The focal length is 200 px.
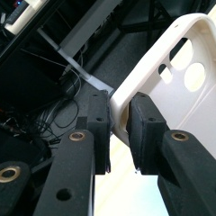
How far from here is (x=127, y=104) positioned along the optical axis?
10.8 centimetres

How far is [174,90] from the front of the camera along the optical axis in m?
0.147

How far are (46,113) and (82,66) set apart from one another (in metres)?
0.552

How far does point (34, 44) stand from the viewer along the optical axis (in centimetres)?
149.3

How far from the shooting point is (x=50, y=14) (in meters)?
0.794

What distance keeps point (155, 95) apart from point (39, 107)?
5.588 ft

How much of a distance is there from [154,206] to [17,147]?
1266mm

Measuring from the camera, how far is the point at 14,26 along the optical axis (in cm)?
104.0

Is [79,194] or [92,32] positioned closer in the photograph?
[79,194]

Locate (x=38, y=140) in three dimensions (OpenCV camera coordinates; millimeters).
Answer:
(-539, 254, 1502)

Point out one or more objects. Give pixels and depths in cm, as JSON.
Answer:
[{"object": "case", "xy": [204, 102], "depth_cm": 16.5}]

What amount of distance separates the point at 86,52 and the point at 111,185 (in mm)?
1776

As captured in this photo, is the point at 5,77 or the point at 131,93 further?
the point at 5,77

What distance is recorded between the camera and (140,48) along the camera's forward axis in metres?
1.465

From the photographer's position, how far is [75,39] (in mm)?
1460

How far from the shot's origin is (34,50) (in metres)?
1.509

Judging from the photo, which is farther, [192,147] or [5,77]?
[5,77]

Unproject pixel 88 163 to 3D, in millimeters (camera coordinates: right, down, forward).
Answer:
(-6, 18, 62)
